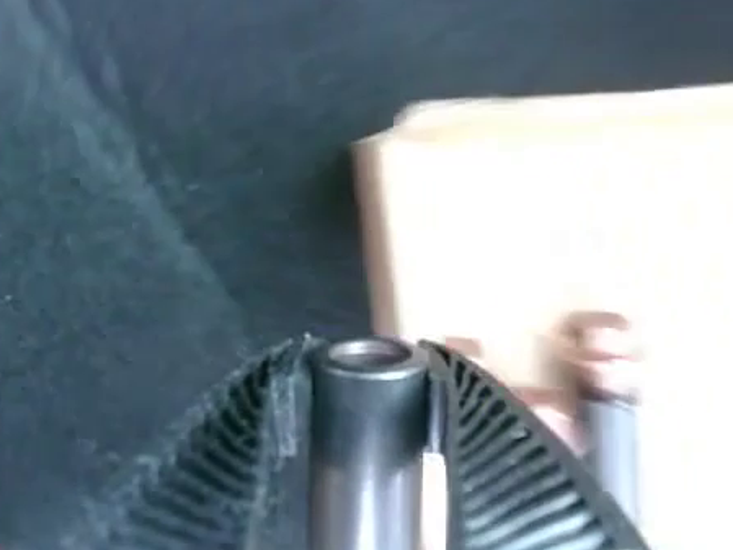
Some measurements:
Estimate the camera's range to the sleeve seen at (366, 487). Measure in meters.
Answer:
Looks like 0.120 meters.
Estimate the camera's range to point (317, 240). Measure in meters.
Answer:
Looks like 0.198 meters.
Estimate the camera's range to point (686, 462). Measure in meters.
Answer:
Looks like 0.227 meters.
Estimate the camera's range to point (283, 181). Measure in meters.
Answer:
Looks like 0.195 meters.
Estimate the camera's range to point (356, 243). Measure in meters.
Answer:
Looks like 0.200 meters.
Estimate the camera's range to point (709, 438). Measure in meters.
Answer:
Looks like 0.228 meters.
